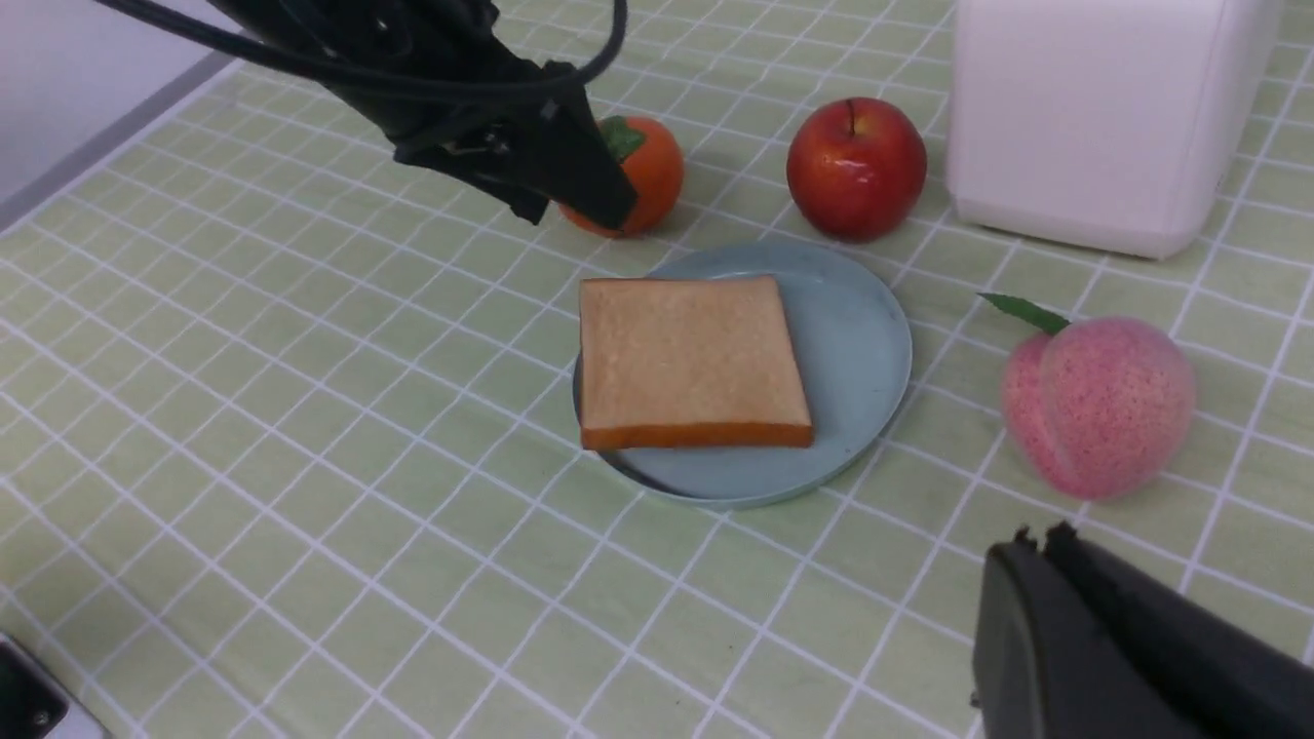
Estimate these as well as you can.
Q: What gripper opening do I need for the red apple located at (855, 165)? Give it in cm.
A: about 7.9 cm
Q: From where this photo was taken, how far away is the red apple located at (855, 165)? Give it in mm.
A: about 520 mm
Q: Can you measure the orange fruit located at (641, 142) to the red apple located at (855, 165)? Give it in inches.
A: about 5.8 in
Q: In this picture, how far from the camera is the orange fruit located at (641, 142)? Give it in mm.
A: about 593 mm
